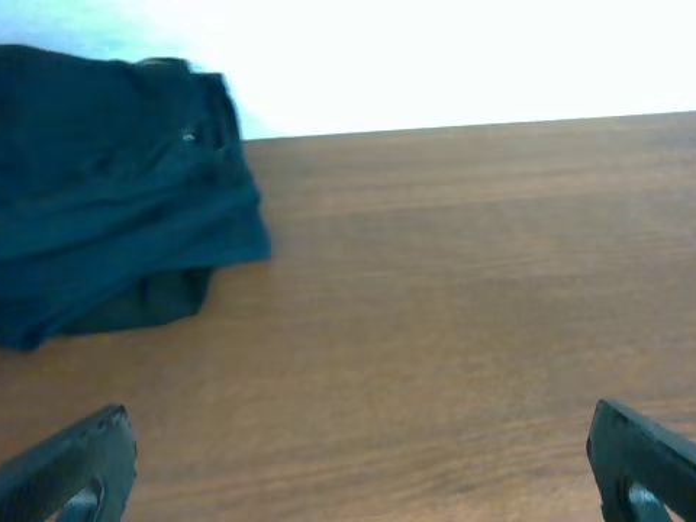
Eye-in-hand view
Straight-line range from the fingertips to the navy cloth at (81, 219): 346 millimeters.
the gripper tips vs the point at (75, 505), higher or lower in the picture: Higher.
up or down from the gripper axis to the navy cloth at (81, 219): Down.
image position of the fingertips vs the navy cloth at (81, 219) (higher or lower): Lower.
